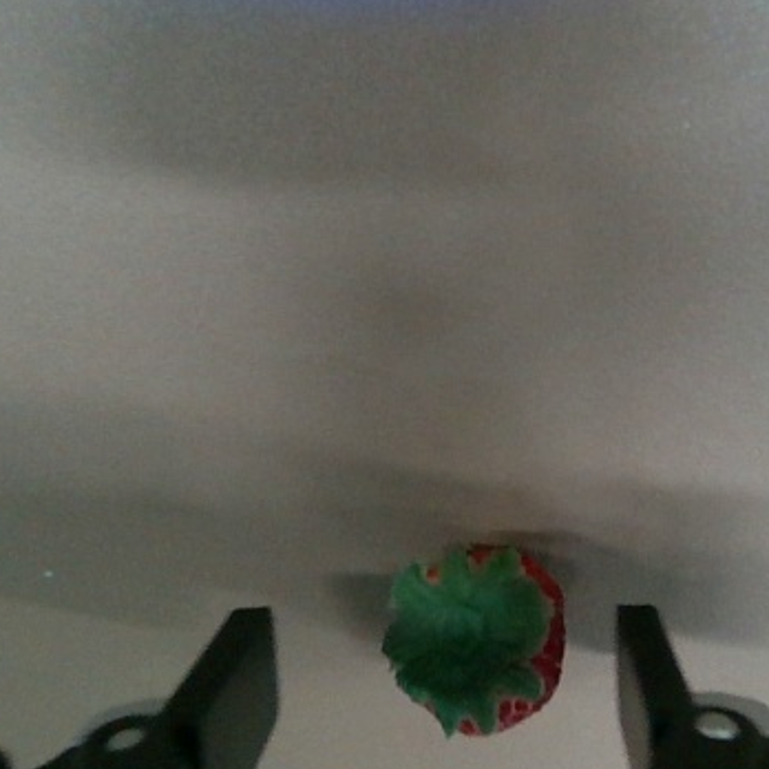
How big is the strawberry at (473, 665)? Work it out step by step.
Real size ≈ 3.2 cm
Endpoints: (473, 546), (473, 734)
Size in the image = 734 - 546 = 188 px
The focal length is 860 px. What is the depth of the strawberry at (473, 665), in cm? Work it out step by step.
Distance from the camera = focal length * real size / size in the image = 860 * 3.2 / 188 = 14.6 cm
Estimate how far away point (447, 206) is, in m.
0.13
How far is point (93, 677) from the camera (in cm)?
17.2
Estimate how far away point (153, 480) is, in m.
0.15
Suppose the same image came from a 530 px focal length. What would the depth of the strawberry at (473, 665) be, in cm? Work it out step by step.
Distance from the camera = focal length * real size / size in the image = 530 * 3.2 / 188 = 9.0 cm
